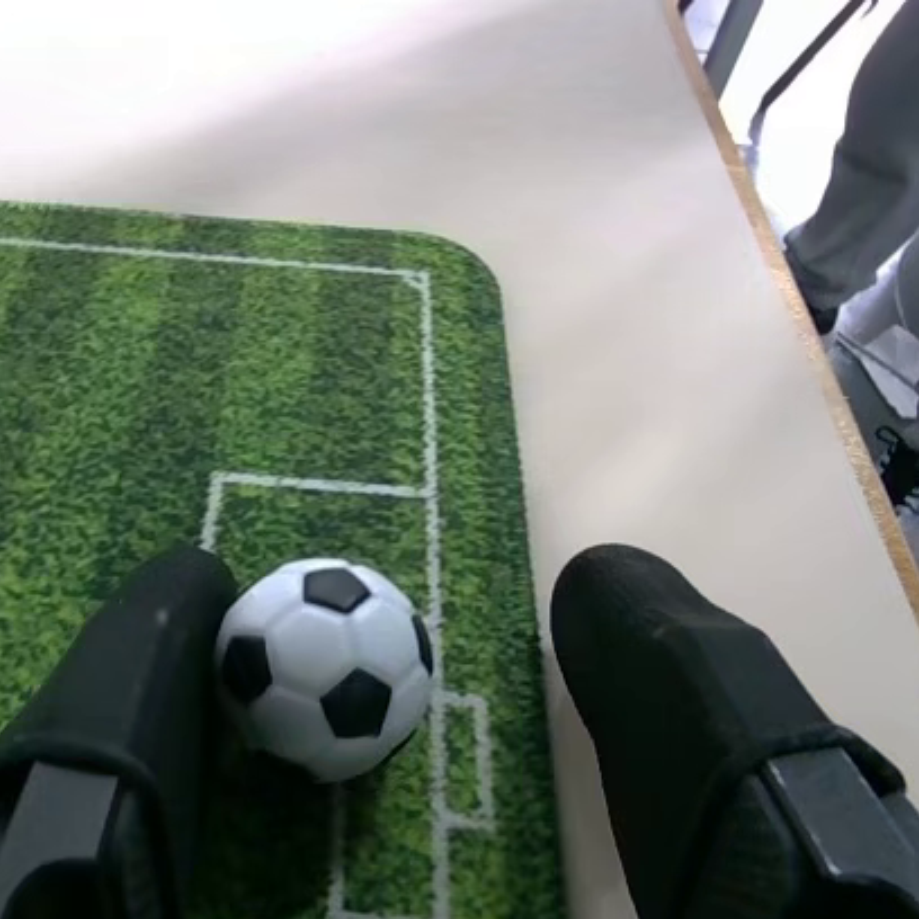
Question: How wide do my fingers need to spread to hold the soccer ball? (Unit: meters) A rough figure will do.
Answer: 0.02 m

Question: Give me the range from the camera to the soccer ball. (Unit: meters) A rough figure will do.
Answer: 0.09 m

